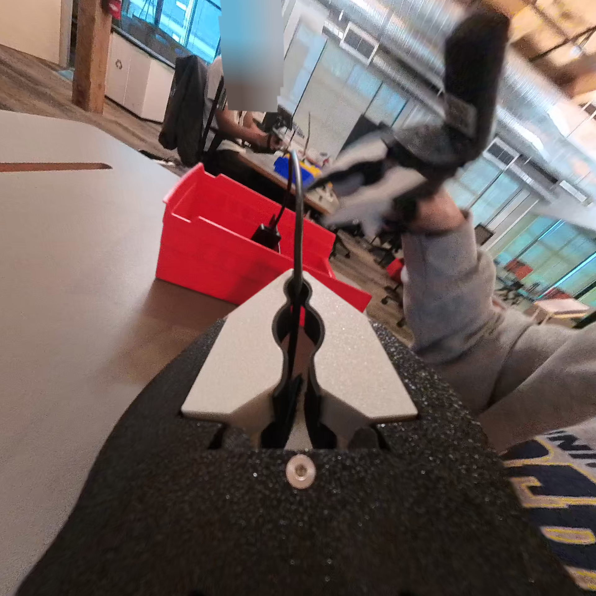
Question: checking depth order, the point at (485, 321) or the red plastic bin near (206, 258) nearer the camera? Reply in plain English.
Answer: The red plastic bin near (206, 258) is nearer the lens.

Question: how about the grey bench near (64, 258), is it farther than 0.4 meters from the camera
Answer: No

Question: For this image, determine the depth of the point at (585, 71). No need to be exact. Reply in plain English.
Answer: Approximately 3.45 meters.

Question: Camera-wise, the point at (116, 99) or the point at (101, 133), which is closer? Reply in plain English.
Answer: Looks like the point at (101, 133).

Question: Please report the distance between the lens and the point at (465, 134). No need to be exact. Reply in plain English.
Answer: 0.24 meters from the camera.

